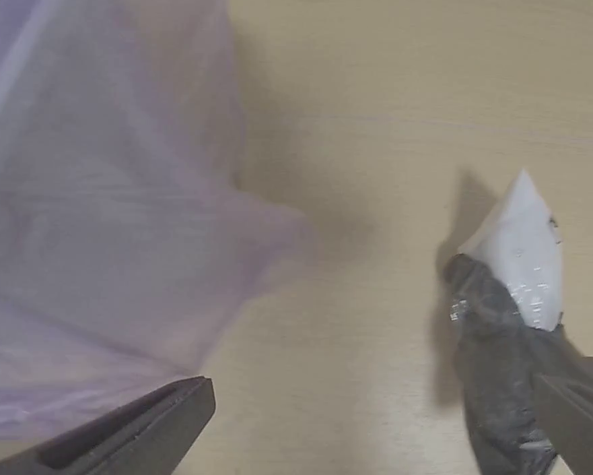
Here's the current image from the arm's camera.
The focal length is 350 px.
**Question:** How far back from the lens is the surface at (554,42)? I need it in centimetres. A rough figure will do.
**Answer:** ~29 cm

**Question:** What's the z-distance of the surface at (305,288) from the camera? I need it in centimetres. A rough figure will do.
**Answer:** ~28 cm

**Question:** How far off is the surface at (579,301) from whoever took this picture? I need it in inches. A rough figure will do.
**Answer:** ~9 in

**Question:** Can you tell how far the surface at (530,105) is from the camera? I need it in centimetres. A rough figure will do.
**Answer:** ~28 cm

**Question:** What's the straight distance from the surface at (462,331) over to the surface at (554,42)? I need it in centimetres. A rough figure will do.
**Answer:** ~34 cm

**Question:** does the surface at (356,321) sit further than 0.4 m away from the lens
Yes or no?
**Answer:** no

